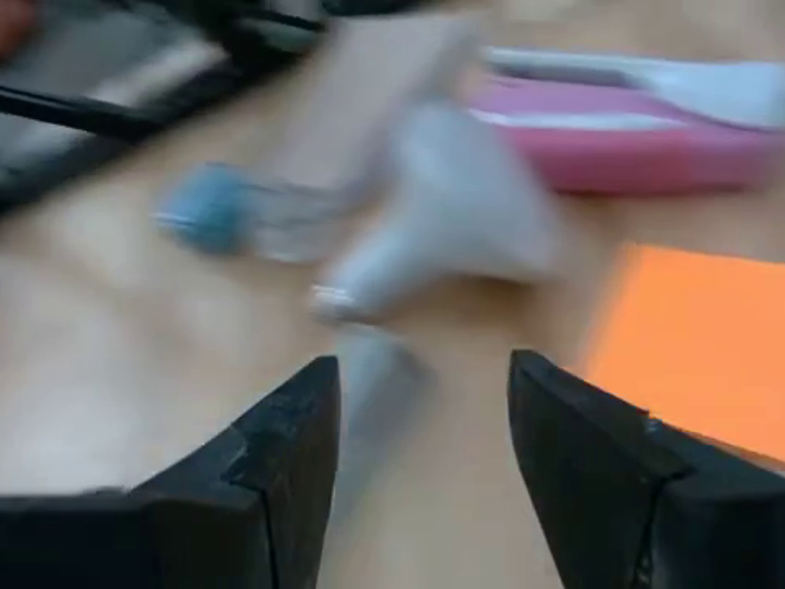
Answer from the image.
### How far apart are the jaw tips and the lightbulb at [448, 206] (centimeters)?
11.6

